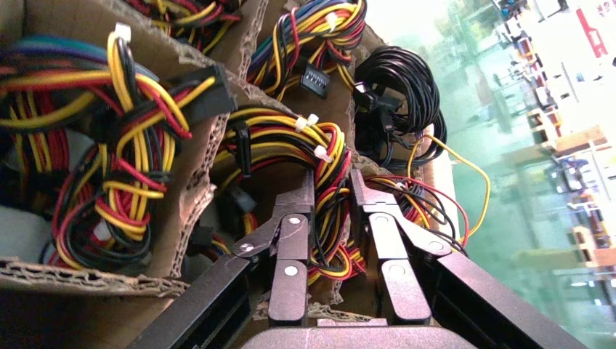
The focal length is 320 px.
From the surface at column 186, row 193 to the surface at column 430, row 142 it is seventeen centimetres.
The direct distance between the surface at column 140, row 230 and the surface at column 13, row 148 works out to ten centimetres.
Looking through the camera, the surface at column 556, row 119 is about three hundred ninety-one centimetres away.
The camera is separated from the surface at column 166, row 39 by thirteen centimetres.
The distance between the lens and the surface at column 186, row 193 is twelve centimetres.
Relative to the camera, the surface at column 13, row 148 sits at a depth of fifteen centimetres.
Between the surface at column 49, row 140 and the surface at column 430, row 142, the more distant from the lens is the surface at column 430, row 142.
